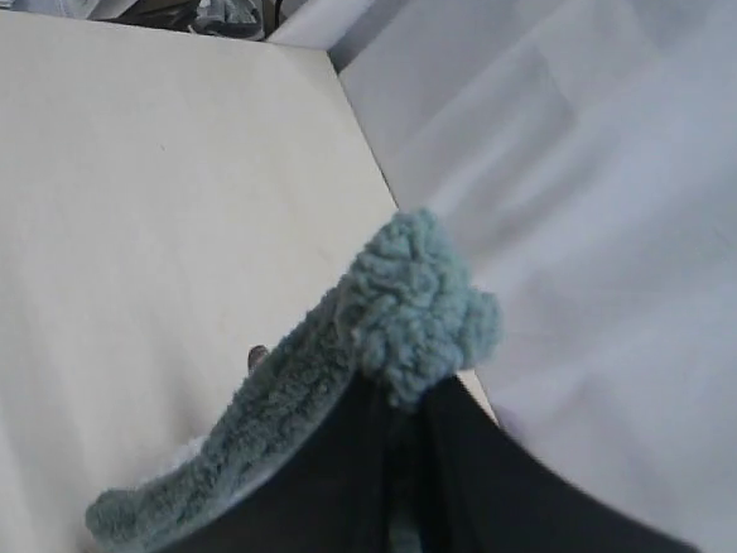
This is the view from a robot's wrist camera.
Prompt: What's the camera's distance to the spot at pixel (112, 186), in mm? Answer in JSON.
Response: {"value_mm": 474}

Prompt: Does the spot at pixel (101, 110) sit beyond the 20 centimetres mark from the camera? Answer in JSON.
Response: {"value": true}

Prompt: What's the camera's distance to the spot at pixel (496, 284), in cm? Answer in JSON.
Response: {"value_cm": 58.9}

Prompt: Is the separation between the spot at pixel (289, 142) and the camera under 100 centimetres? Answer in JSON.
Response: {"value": true}

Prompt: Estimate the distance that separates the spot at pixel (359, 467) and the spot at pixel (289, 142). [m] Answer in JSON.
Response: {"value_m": 0.559}

